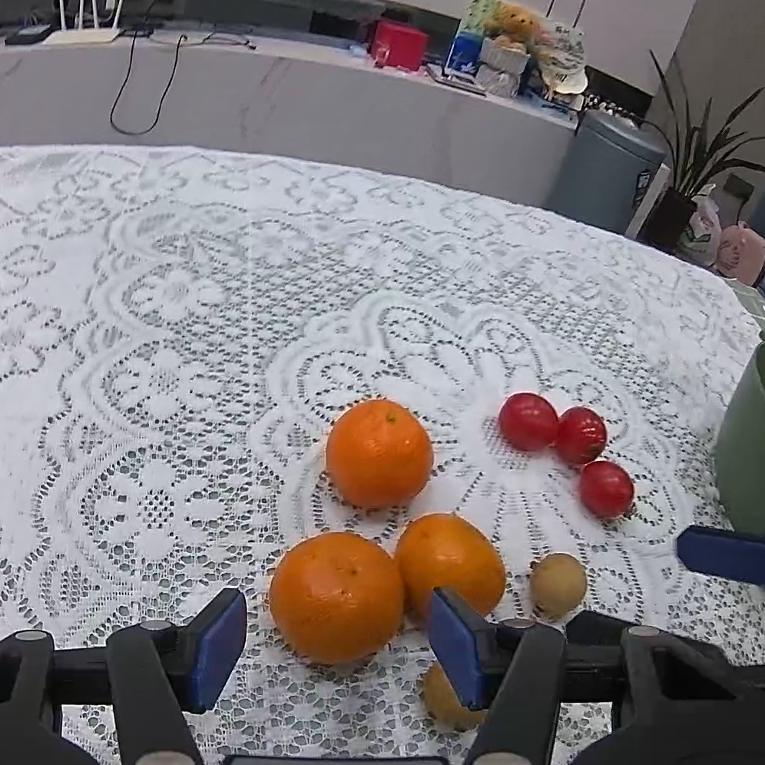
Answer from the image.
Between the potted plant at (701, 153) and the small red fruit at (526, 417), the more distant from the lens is the potted plant.
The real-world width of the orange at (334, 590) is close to 5 cm.
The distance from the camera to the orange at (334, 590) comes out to 18 cm.
